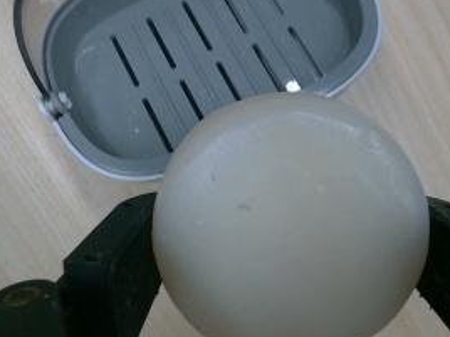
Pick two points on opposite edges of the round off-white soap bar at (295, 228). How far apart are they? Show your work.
Real size ≈ 6.1 cm
Edge pixels: (153, 228), (427, 228)
Size in the image = 427 - 153 = 274 px
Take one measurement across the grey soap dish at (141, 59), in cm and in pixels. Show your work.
Real size ≈ 12.1 cm
Edge pixels: (39, 87), (343, 87)
Size in the image = 343 - 39 = 304 px
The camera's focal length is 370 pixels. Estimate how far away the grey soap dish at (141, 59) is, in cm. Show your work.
Depth = focal length * real size / size in the image = 370 * 12.1 / 304 = 14.7 cm
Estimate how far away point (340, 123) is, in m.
0.074
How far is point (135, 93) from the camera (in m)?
0.160
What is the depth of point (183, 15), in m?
0.160
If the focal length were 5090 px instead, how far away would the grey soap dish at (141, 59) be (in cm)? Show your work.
Depth = focal length * real size / size in the image = 5090 * 12.1 / 304 = 202.6 cm
